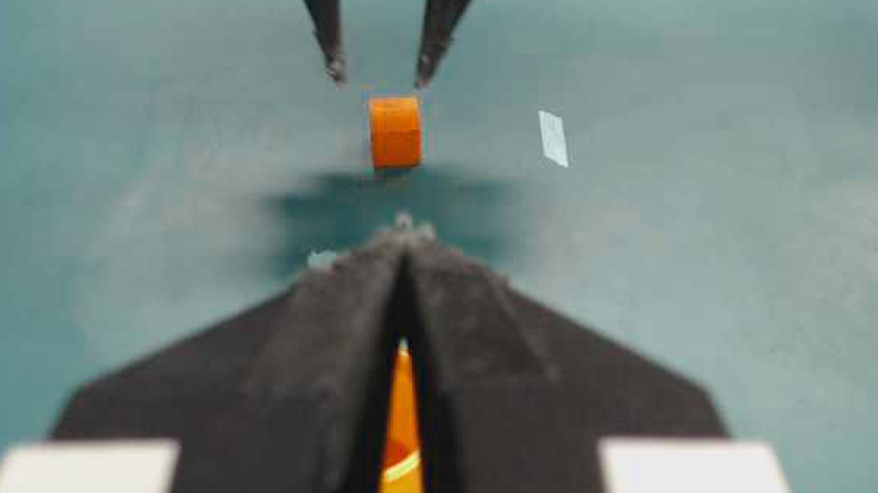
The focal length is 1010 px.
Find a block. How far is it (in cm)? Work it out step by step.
Location: (395, 133)
Opposite edges: (394, 97), (397, 171)
Span in the image = sqrt((397 - 394)^2 + (171 - 97)^2) = 74 px
Actual span ≈ 3.6 cm
Depth = focal length * actual span / span in the image = 1010 * 3.6 / 74 = 49.1 cm
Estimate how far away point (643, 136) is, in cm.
51.5
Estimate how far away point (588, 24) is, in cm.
58.1
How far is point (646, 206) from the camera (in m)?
0.48
